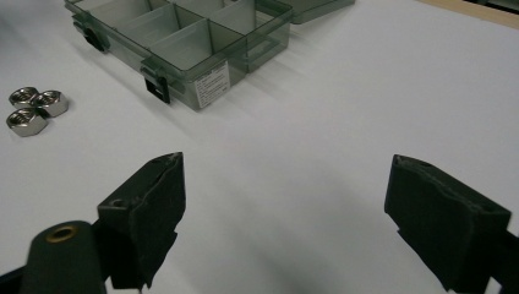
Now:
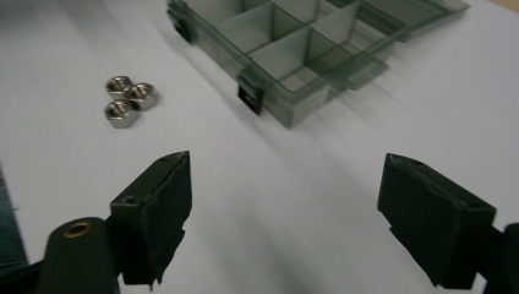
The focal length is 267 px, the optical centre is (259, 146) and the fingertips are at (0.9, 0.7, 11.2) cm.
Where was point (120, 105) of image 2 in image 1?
[25, 113]
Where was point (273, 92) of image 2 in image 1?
[173, 77]
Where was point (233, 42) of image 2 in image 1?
[134, 40]
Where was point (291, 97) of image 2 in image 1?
[185, 75]
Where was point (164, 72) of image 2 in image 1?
[76, 81]
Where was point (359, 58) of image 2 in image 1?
[250, 37]
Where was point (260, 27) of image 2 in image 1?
[166, 27]
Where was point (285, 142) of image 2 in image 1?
[197, 125]
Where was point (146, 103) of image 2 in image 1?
[54, 109]
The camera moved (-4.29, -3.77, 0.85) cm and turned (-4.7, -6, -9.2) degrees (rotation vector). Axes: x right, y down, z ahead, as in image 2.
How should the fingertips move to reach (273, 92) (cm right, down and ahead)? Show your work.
Same point in image 1: (173, 77)
Lens distortion: small
With the camera's turn undone = (173, 77) rotated by (4.7, 6, 9.2) degrees = (215, 44)
Disparity in x = 215 − 273 = -58 px
Pixels from centre = 215 − 259 = -44 px
Depth = (focal length × move right − pixels from centre × move ahead) ÷ disparity = (267 × (-4.29) − (-44) × 0.85) ÷ (-58) = (-1145.43 − (-37.4)) ÷ (-58) = -1108.03 ÷ (-58) = 19.1 cm
Right of the camera = (x − centre x) × depth ÷ focal length = (273 − 259) × 19.1 ÷ 267 = 1.0 cm
Down from the camera = (y − centre y) × depth ÷ focal length = (92 − 146) × 19.1 ÷ 267 = -3.9 cm
From the fingertips = (right, down, depth) − fingertips = (1.0, -3.9, 19.1) − (0.9, 0.7, 11.2) = (0.1, -4.6, 7.9) cm
If I closed now, would that point be between the fingertips? no
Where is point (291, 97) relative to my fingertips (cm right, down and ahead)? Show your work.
Same point in image 1: (185, 75)
Lens distortion: small
With the camera's turn undone = (185, 75) rotated by (4.7, 6, 9.2) degrees = (227, 44)
Disparity in x = 227 − 291 = -64 px
Pixels from centre = 227 − 259 = -32 px
Depth = (focal length × move right − pixels from centre × move ahead) ÷ disparity = (267 × (-4.29) − (-32) × 0.85) ÷ (-64) = (-1145.43 − (-27.2)) ÷ (-64) = -1118.23 ÷ (-64) = 17.5 cm
Right of the camera = (x − centre x) × depth ÷ focal length = (291 − 259) × 17.5 ÷ 267 = 2.1 cm
Down from the camera = (y − centre y) × depth ÷ focal length = (97 − 146) × 17.5 ÷ 267 = -3.2 cm
From the fingertips = (right, down, depth) − fingertips = (2.1, -3.2, 17.5) − (0.9, 0.7, 11.2) = (1.2, -3.9, 6.3) cm
If I closed now, would that point be between the fingertips? no
